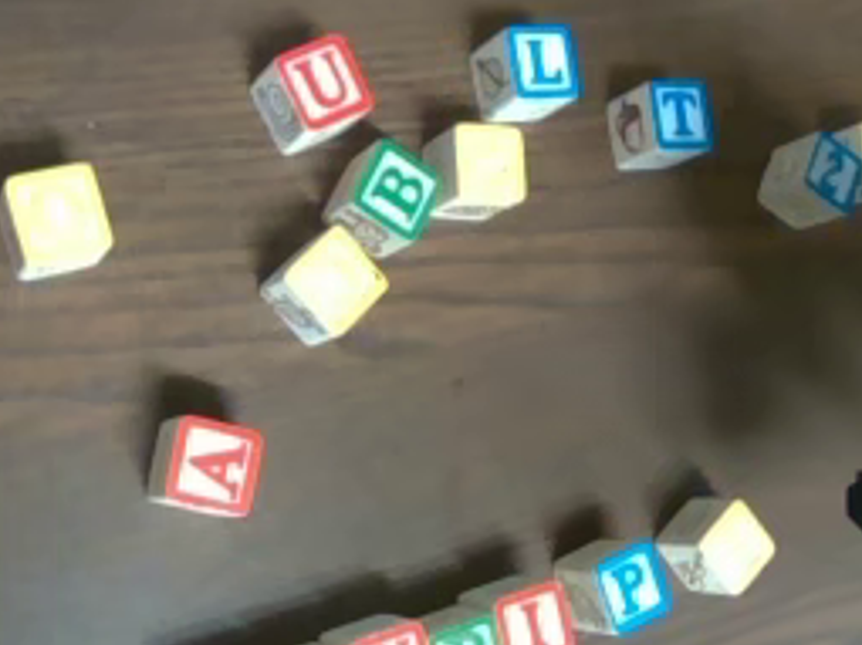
To widen the gap between the yellow cube at <52, 217> and the blue-faced cube at <525, 75>, which way in the picture should the yellow cube at <52, 217> be slid, right or left? Answer in JSON.
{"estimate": "left"}
If things can only be pushed rightward in the camera's view, which of the blue-faced cube at <525, 75> or the yellow cube at <52, 217> should be pushed to widen the gap between them? Answer in JSON.
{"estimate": "the blue-faced cube"}
